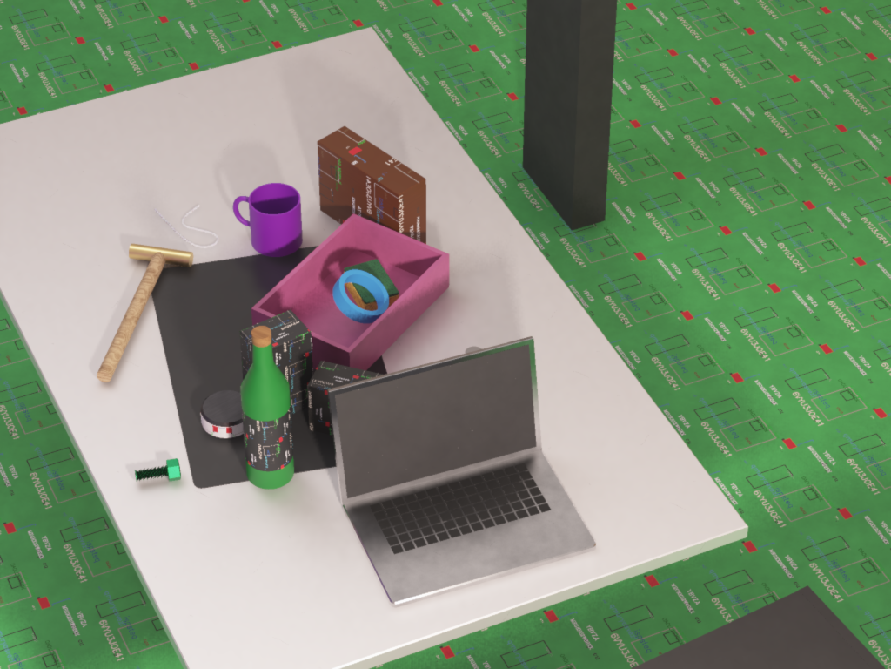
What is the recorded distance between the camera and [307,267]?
4.302 meters

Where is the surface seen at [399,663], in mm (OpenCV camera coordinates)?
(-82, 592, 4529)

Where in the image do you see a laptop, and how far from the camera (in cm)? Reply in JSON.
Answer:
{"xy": [452, 474], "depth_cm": 400.4}

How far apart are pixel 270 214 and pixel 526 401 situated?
2.126 feet

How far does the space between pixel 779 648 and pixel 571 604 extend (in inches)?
47.19

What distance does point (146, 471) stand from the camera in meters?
3.995

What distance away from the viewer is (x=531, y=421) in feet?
13.165

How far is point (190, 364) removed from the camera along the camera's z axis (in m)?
4.211

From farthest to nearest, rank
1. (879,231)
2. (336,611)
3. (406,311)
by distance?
(879,231), (406,311), (336,611)

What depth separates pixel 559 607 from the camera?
4629 millimetres

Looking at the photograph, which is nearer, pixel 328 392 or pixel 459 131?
pixel 328 392

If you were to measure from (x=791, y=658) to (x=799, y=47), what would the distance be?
276.5 cm

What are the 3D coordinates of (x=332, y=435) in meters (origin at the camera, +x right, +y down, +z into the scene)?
(-0.175, 0.157, 3.900)

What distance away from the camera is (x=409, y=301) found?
4244 millimetres

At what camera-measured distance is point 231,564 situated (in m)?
3.876

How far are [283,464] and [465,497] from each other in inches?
11.50

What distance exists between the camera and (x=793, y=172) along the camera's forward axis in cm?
559.1

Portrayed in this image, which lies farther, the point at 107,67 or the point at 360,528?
the point at 107,67
